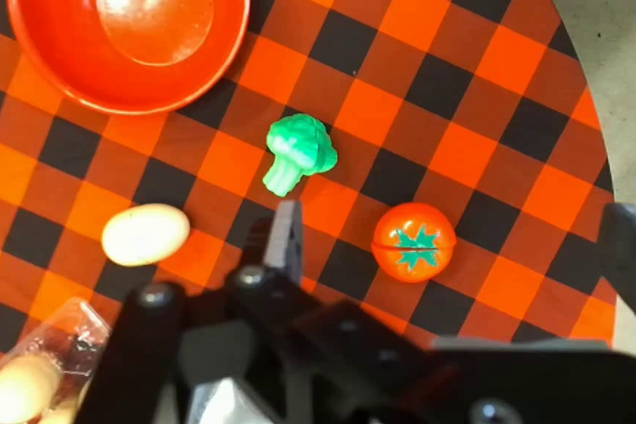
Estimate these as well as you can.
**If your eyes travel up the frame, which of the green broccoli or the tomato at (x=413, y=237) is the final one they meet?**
the green broccoli

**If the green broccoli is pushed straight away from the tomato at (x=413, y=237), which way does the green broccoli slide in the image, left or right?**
left

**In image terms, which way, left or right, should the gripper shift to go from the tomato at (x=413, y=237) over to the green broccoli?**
left

